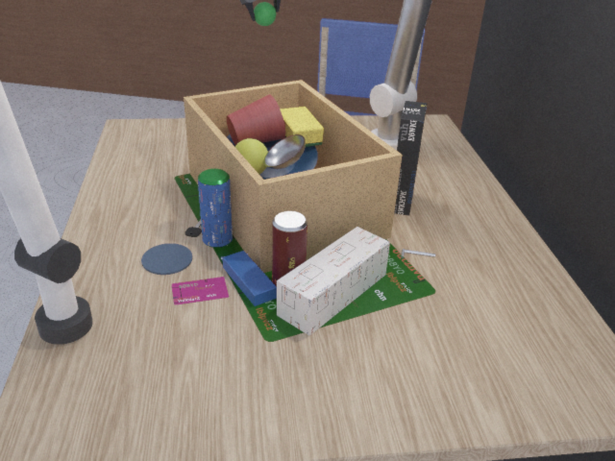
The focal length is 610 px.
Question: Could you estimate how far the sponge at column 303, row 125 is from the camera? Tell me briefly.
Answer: About 1179 mm.

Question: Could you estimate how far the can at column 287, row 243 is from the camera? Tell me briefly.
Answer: About 900 mm.

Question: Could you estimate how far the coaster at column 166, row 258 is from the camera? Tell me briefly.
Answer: About 1031 mm.

